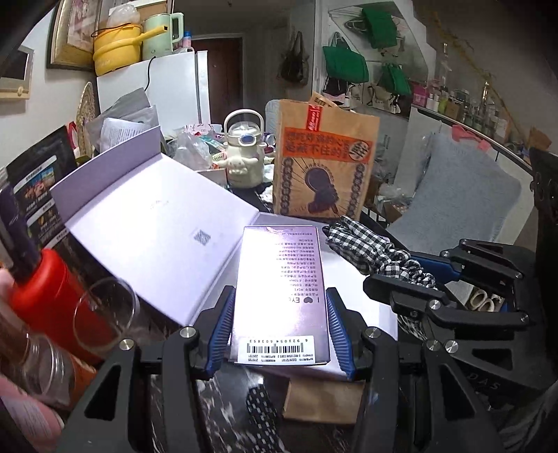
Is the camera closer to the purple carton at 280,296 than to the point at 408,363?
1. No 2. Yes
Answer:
1
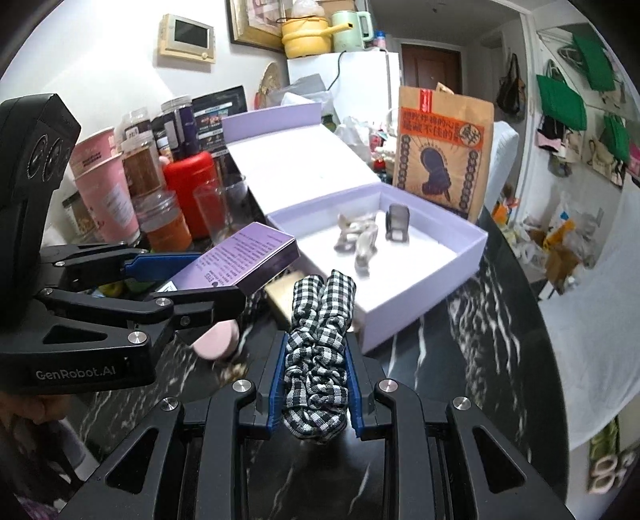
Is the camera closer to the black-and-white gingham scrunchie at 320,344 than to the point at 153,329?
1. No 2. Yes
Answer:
1
